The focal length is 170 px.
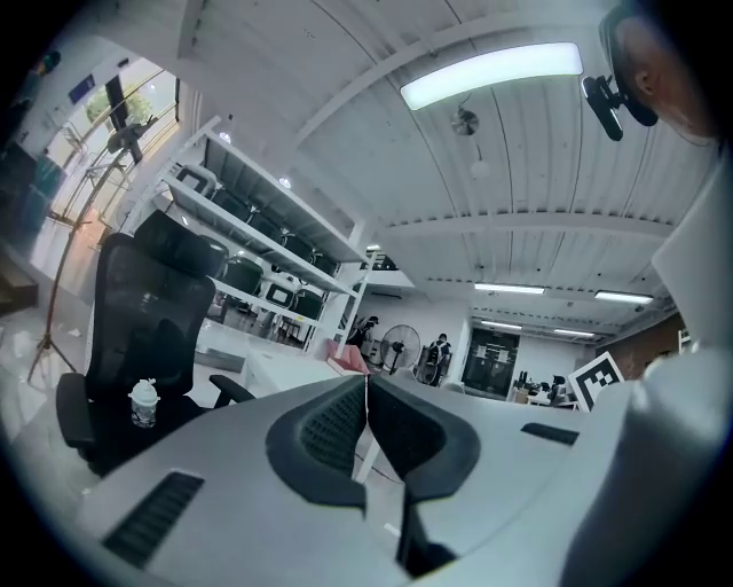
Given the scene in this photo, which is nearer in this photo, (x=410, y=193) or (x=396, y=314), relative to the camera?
(x=410, y=193)

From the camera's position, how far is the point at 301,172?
2.04 meters

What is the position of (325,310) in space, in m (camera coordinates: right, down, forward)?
(-0.609, 0.256, 2.402)

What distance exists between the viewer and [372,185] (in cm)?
235.8

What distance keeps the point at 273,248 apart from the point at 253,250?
58.2cm

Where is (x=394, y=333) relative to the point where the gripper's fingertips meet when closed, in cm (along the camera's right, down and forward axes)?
(48.7, 74.3, 318.4)

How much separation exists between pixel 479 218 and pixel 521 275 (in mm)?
1915

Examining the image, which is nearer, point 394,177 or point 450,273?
point 394,177

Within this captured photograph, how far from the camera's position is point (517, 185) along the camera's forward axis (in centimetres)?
147.9

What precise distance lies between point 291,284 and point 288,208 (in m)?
0.75

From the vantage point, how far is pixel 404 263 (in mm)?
3937

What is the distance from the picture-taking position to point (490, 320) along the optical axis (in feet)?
17.33

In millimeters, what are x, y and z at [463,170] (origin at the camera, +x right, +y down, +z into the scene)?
(1088, -1408, 1623)

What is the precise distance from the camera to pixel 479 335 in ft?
20.16

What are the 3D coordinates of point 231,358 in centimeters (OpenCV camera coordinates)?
(-154.8, 75.0, 159.8)

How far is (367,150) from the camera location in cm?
183.3

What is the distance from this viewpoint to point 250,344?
141.5 centimetres

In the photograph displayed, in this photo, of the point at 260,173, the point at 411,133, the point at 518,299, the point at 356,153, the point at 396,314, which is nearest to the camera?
the point at 260,173

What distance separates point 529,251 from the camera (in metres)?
2.28

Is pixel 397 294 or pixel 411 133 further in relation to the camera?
pixel 397 294

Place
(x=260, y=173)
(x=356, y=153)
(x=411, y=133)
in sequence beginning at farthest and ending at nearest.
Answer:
(x=356, y=153)
(x=411, y=133)
(x=260, y=173)

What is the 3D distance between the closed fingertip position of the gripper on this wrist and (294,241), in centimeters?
164.0

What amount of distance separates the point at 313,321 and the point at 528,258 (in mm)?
3587

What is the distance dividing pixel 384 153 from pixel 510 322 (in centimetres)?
632.4

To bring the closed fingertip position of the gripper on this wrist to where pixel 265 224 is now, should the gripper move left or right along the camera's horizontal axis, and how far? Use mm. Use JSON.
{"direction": "left", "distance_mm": 878}

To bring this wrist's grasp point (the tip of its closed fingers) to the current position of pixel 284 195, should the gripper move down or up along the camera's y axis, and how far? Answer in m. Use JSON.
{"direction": "up", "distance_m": 0.894}

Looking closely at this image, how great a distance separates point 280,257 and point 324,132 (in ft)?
5.53
